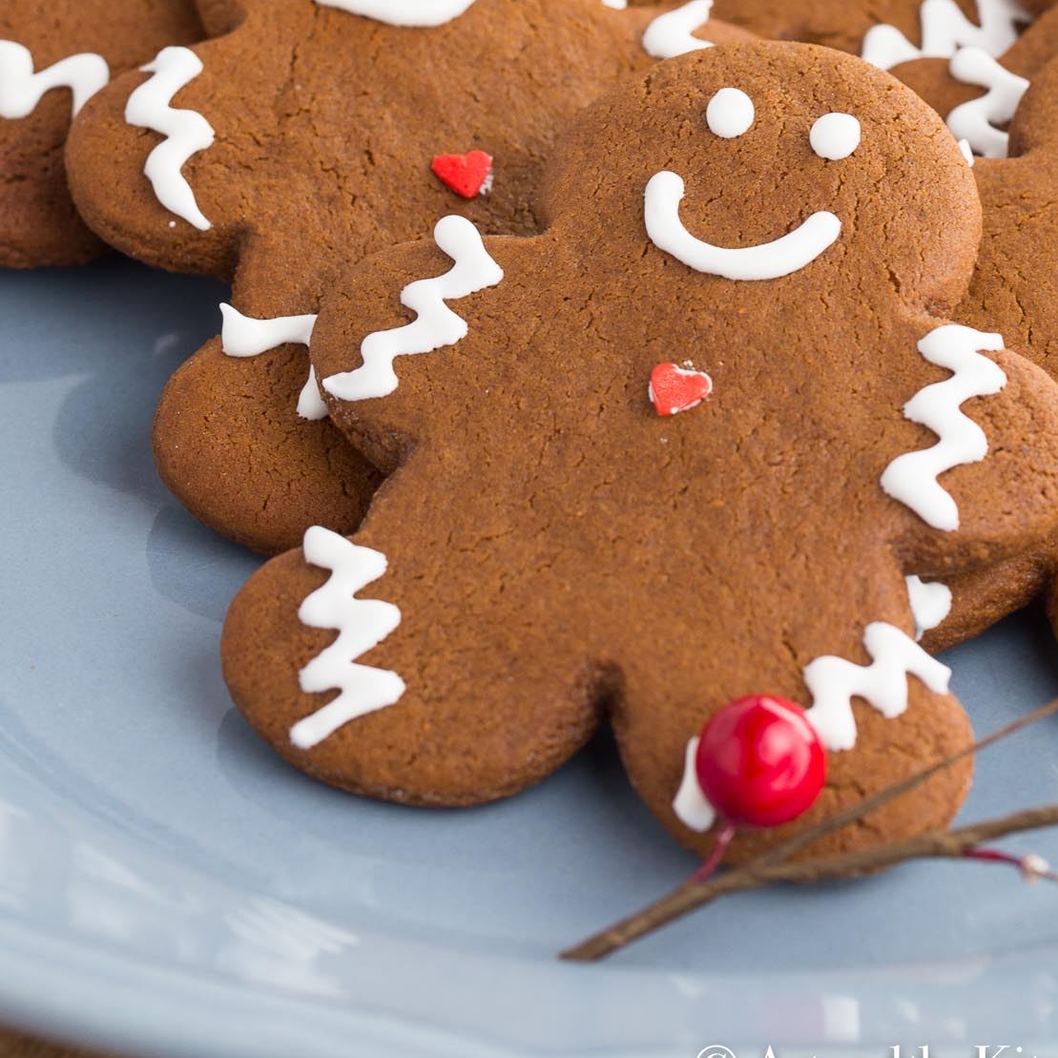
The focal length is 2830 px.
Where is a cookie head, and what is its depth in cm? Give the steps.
Pixel: (778, 177)
Edges: (580, 134), (977, 217)
Size in pixels = sqrt((977 - 580)^2 + (217 - 134)^2) = 406 px
Real size ≈ 4.5 cm
Distance = focal length * real size / size in pixels = 2830 * 4.5 / 406 = 31.4 cm
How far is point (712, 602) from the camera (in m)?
0.29
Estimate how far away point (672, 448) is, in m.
0.30
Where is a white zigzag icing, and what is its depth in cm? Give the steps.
Pixel: (835, 703)
Edges: (672, 806), (921, 649)
Size in pixels = sqrt((921 - 672)^2 + (806 - 649)^2) = 294 px
Real size ≈ 3.0 cm
Distance = focal length * real size / size in pixels = 2830 * 3.0 / 294 = 28.9 cm
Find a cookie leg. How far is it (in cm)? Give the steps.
Pixel: (413, 662)
Edges: (226, 619), (604, 697)
Size in pixels = sqrt((604 - 226)^2 + (697 - 619)^2) = 386 px
Real size ≈ 4.0 cm
Distance = focal length * real size / size in pixels = 2830 * 4.0 / 386 = 29.3 cm
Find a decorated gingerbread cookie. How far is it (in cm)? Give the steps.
Pixel: (668, 458)
Edges: (306, 767), (971, 189)
Size in pixels = sqrt((971 - 306)^2 + (767 - 189)^2) = 881 px
Real size ≈ 9.4 cm
Distance = focal length * real size / size in pixels = 2830 * 9.4 / 881 = 30.2 cm
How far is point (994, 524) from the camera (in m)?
0.29
